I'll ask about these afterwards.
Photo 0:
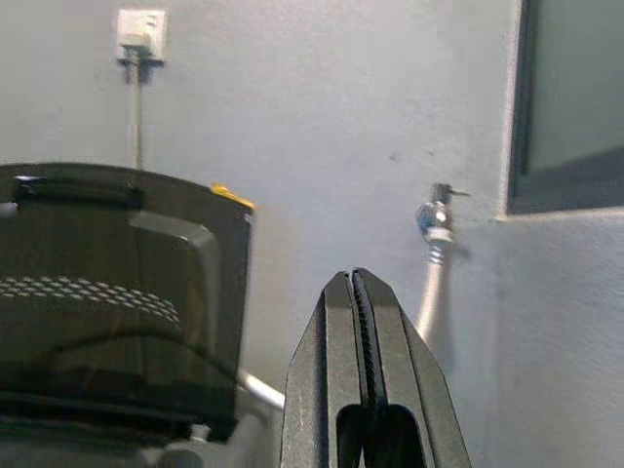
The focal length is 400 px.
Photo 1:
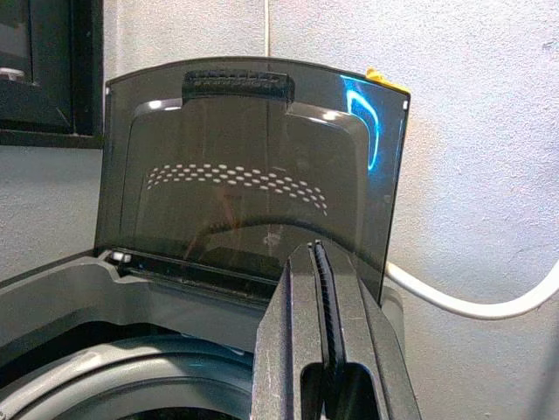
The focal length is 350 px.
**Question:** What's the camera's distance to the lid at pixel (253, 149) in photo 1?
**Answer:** 446 mm

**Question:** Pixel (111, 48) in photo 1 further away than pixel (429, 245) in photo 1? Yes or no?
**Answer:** Yes

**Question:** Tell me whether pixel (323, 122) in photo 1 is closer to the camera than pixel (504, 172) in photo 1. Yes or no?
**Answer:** Yes

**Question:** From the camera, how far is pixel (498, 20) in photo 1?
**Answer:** 504 mm

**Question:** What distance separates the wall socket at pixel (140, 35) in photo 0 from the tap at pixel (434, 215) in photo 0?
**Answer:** 540 mm

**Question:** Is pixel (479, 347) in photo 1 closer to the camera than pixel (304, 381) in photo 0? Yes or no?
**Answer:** No

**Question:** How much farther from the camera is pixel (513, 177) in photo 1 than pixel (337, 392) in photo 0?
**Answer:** 453 mm

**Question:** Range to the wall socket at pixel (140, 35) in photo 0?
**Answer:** 628 mm

